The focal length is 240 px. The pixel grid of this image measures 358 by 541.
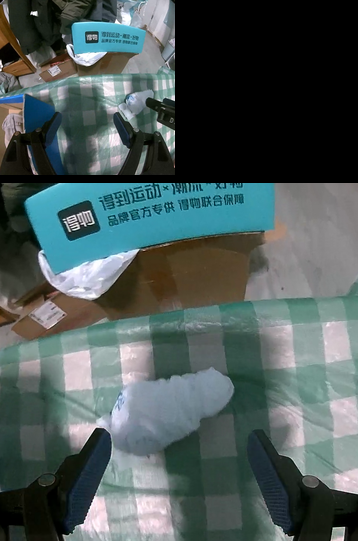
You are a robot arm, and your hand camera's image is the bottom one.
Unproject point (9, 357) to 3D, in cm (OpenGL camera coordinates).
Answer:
(-18.9, 0.8, -21.7)

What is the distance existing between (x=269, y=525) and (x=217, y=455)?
0.082 metres

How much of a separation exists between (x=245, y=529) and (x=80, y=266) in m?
0.386

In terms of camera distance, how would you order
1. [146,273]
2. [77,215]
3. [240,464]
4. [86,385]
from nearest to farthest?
[240,464]
[86,385]
[77,215]
[146,273]

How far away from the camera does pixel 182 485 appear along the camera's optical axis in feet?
0.590

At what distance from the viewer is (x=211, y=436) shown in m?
0.188

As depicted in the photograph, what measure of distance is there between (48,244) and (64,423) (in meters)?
0.258

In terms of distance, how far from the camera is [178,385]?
0.168 metres

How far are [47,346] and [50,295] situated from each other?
1.715 feet

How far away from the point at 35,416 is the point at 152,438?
0.432 ft

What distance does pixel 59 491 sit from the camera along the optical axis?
0.218ft

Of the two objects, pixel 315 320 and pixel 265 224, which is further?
pixel 265 224

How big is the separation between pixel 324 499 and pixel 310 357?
148 millimetres

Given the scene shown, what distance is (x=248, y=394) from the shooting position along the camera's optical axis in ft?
0.620

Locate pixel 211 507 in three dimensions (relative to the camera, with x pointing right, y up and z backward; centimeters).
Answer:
(2.8, -12.2, -17.1)

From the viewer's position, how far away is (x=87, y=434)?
197 mm

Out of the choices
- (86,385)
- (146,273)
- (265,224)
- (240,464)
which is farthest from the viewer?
(146,273)

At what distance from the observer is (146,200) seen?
0.832 feet

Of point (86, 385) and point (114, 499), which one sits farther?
point (86, 385)

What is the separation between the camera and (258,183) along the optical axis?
9.47 inches

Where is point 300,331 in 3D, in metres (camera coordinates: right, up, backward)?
(0.104, 0.027, -0.183)

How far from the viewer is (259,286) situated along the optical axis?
2.042 ft

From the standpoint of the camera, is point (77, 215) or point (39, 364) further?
point (77, 215)
